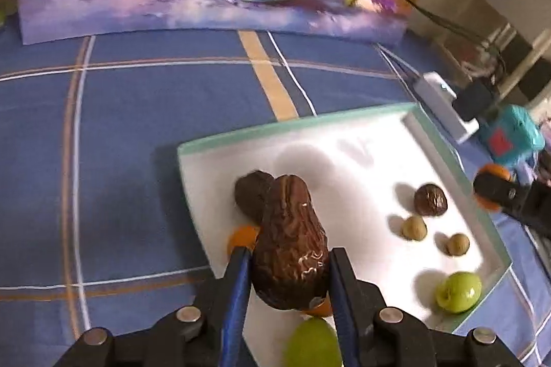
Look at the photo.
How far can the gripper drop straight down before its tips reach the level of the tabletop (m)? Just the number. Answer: 0.106
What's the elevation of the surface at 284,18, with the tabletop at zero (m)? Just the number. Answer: 0.020
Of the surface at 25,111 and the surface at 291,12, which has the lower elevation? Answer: surface at 25,111
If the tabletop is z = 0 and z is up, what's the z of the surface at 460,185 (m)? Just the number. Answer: 0.019
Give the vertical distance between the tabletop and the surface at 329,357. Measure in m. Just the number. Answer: 0.038
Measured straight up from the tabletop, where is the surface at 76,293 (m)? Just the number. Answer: 0.000
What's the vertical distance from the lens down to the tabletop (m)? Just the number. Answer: 0.228
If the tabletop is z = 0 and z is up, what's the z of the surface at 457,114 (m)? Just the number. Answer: 0.024
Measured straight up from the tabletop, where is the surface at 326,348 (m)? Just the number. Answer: 0.037
